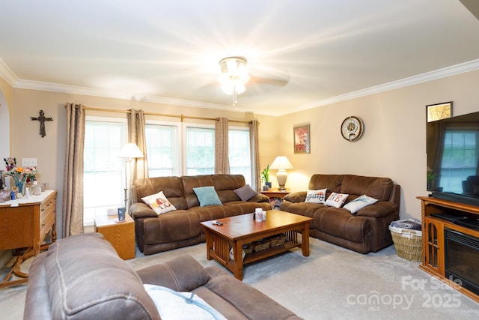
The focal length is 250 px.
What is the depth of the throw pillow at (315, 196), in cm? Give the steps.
Endpoints: (305, 196), (325, 196)
True span ≈ 35.8 cm
Span in pixels = 325 - 305 = 20 px
Depth = focal length · true span / span in pixels = 250 · 35.8 / 20 = 447.5 cm
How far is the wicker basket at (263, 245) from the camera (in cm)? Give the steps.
Endpoints: (253, 248), (270, 242)
True span ≈ 22.2 cm
Span in pixels = √((270 - 253)² + (248 - 242)²) = 18 px
Depth = focal length · true span / span in pixels = 250 · 22.2 / 18 = 308.3 cm
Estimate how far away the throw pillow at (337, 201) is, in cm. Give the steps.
Endpoints: (324, 204), (348, 194)
True span ≈ 43.8 cm
Span in pixels = √((348 - 324)² + (204 - 194)²) = 26 px
Depth = focal length · true span / span in pixels = 250 · 43.8 / 26 = 421.2 cm
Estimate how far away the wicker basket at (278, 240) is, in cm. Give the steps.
Endpoints: (270, 242), (286, 238)
True span ≈ 21.9 cm
Span in pixels = √((286 - 270)² + (242 - 238)²) = 16 px
Depth = focal length · true span / span in pixels = 250 · 21.9 / 16 = 342.2 cm
